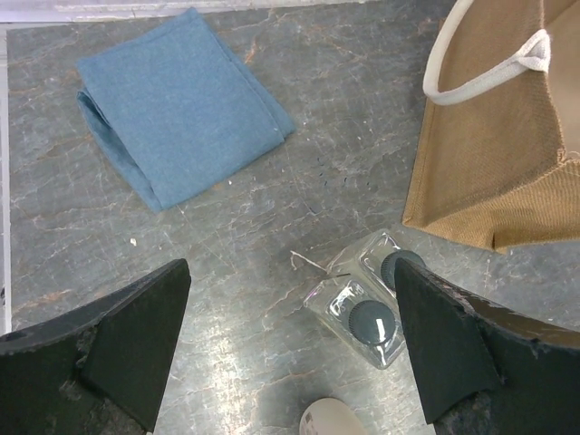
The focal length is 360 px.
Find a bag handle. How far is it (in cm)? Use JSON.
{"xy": [532, 56], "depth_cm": 26.5}
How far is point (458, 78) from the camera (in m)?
0.394
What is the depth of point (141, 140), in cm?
44.1
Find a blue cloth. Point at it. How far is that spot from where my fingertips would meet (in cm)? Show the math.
Where the fingertips would meet: pixel (289, 262), depth ≈ 14.9 cm
Blue cloth: pixel (178, 113), depth ≈ 45.8 cm
Ahead = object depth - fingertip depth = 45.8 - 14.9 = 30.9 cm
Right of the fingertips ≈ -15.0 cm
Down from the fingertips ≈ -15.3 cm
Distance = √(ahead² + right² + down²) = √(30.9² + (-15.0)² + (-15.3)²) = 37.6 cm
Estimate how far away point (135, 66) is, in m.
0.456
